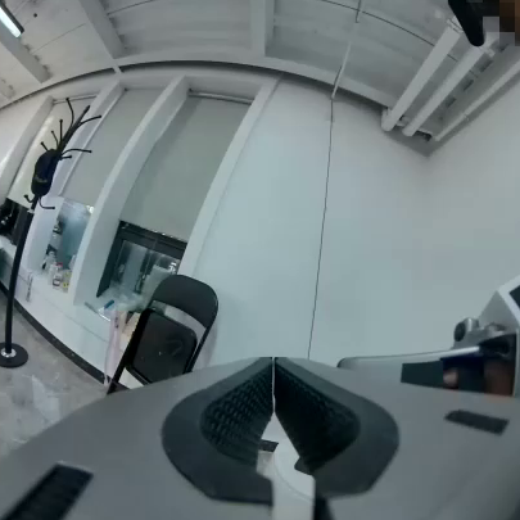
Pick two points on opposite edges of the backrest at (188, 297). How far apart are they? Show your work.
Physical span ≈ 18.7 cm
Endpoints: (182, 310), (197, 280)
Span in the image = √((197 − 182)² + (310 − 280)²) = 34 px
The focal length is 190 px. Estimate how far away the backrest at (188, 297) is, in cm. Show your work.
Depth = focal length × physical span / span in the image = 190 × 18.7 / 34 = 104.5 cm
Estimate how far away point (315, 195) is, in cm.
122.1
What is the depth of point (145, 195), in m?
1.37
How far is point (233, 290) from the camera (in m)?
1.13
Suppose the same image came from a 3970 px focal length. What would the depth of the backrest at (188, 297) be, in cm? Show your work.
Depth = focal length × physical span / span in the image = 3970 × 18.7 / 34 = 2183.5 cm
